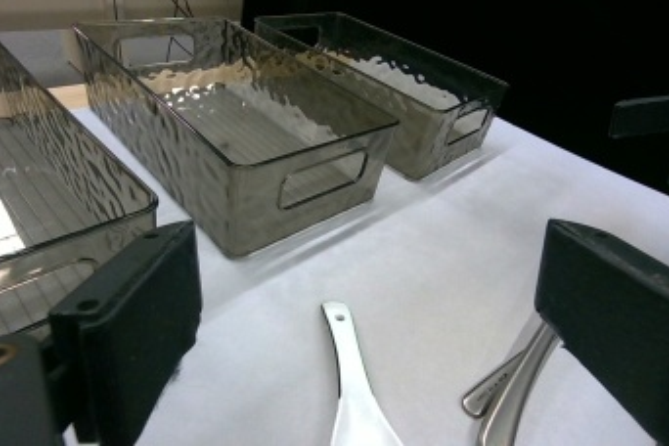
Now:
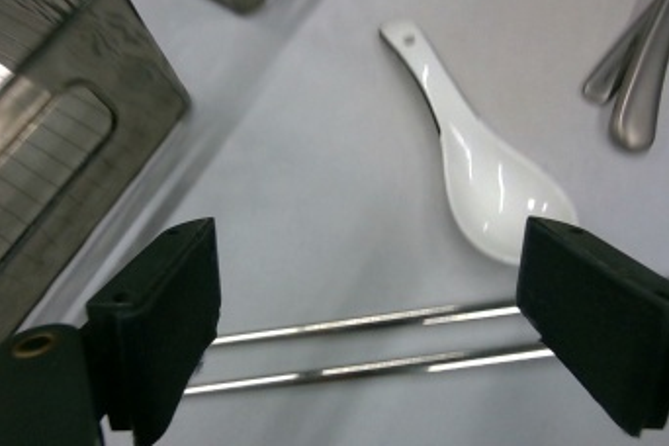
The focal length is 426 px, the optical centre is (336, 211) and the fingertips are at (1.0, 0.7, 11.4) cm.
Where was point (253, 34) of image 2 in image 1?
[231, 273]
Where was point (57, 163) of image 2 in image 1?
[44, 302]
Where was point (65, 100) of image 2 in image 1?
[68, 269]
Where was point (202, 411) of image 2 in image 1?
out of view
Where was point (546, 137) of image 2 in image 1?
[424, 432]
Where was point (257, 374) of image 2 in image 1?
out of view
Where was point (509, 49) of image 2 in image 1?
[413, 351]
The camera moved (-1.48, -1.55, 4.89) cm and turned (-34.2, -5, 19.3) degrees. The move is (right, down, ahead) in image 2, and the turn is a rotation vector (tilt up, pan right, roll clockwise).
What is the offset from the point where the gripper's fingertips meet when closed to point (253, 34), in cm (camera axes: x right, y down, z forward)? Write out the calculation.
Same point in image 1: (231, 273)
Lens distortion: small
Without the rotation = (231, 273) rotated by (34.2, 5, -19.3) degrees = (246, 39)
Parallax in x = 246 - 253 = -7 px, too small to triangulate
Depth ~ 21.7 cm
Right of the camera = (x - centre x) * depth / focal length = (253 - 336) * 21.7 / 426 = -4.2 cm
Down from the camera = (y - centre y) * depth / focal length = (34 - 211) * 21.7 / 426 = -9.0 cm
Offset = (right, down, depth) - fingertips = (-4.2, -9.0, 21.7) - (1.0, 0.7, 11.4) = (-5.2, -9.7, 10.3) cm
Between the fingers? no
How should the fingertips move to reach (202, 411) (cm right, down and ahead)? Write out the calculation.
Same point in image 1: out of view, so can't triangulate
Depth ~ 16.0 cm
Right of the camera = (x - centre x) * depth / focal length = (202 - 336) * 16.0 / 426 = -5.0 cm
Down from the camera = (y - centre y) * depth / focal length = (411 - 211) * 16.0 / 426 = 7.5 cm
Offset = (right, down, depth) - fingertips = (-5.0, 7.5, 16.0) - (1.0, 0.7, 11.4) = (-6.0, 6.8, 4.6) cm
Between the fingers? no
